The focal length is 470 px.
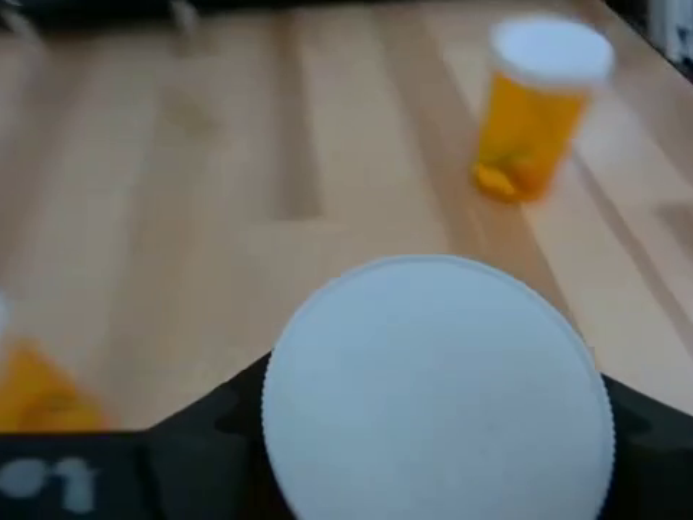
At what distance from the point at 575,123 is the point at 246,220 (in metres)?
0.15

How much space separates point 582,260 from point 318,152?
13.9 cm

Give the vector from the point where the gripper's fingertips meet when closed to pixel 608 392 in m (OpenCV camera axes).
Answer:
(0.023, -0.001, -0.043)

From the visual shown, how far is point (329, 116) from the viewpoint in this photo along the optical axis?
0.27 metres

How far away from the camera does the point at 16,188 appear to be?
0.780ft

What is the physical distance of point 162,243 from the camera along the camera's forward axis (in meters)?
0.21

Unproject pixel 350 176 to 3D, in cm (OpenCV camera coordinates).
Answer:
(0.2, -4.1, 23.4)

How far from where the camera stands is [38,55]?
0.32 m

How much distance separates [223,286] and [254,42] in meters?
0.21

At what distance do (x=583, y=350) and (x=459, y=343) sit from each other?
0.059ft

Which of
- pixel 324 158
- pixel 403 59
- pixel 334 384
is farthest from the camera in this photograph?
pixel 403 59

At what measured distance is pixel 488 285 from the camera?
6.8 cm

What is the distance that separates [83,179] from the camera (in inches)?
9.48

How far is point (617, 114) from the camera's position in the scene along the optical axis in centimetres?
26.0

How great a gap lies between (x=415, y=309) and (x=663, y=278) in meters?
0.17

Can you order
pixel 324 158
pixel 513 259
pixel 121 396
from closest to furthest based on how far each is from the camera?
pixel 121 396 → pixel 513 259 → pixel 324 158

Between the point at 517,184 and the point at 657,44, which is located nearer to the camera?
the point at 517,184

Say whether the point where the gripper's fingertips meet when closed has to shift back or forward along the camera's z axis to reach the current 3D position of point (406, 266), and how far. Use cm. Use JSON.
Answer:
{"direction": "back", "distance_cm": 3.8}

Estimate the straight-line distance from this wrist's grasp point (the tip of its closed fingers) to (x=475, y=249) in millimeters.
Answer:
105

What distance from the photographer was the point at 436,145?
24.8cm

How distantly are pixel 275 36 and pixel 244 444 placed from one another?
32.6 cm

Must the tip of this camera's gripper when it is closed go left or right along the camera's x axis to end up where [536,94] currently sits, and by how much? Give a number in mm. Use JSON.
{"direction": "right", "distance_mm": 59}

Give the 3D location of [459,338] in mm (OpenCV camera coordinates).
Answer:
(16, 11, 63)

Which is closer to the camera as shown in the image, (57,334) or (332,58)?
(57,334)

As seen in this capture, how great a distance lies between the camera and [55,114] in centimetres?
27.8

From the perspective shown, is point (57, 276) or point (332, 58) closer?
point (57, 276)

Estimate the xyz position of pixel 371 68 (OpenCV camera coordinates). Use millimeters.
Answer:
(16, -122, 299)
